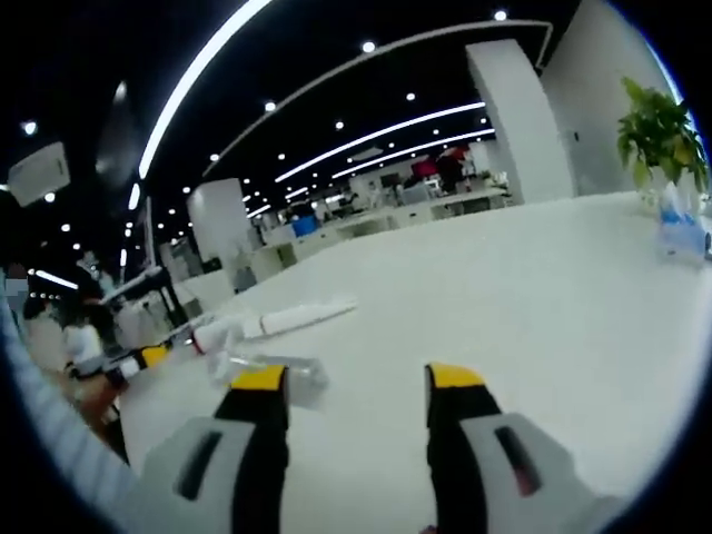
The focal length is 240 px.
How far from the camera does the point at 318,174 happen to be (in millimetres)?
4980

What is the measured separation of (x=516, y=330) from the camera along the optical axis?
0.177 metres

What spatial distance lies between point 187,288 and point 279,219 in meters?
3.291

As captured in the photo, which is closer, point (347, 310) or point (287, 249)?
point (347, 310)

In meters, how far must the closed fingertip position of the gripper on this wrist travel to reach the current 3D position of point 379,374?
0.078

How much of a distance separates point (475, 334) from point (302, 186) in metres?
5.400

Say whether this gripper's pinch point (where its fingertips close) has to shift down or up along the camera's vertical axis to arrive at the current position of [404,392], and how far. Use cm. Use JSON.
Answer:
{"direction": "down", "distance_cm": 4.5}

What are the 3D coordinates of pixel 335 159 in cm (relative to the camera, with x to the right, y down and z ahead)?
(-48.9, -239.4, 488.0)

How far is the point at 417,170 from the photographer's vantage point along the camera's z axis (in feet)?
14.166

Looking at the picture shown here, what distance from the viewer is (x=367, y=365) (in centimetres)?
21.1

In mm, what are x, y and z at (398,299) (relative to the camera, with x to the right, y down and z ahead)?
(61, 50, 335)

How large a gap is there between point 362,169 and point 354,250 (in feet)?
15.359

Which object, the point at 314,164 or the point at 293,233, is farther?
the point at 314,164

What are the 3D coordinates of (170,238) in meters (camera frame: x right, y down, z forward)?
(-4.585, -0.660, 4.363)

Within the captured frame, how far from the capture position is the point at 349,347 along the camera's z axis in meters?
0.251

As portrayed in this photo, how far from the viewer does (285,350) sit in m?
0.279

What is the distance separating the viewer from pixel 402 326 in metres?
0.262

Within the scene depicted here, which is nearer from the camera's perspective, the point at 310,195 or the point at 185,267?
the point at 185,267

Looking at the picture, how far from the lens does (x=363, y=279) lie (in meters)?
0.481

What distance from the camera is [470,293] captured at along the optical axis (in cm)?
28.2

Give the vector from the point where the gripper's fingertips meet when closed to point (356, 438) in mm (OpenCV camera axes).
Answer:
(-12, 64, 1)

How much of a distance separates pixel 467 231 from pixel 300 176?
506.3cm

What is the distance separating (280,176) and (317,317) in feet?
17.595

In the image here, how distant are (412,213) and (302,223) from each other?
1568 millimetres

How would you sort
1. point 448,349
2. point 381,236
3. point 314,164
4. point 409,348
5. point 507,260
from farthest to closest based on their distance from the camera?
point 314,164 > point 381,236 > point 507,260 > point 409,348 > point 448,349

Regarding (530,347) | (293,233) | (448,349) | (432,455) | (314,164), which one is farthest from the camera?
(314,164)

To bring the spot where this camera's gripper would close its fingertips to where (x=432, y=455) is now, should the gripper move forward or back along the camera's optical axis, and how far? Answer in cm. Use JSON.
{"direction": "back", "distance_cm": 6.3}
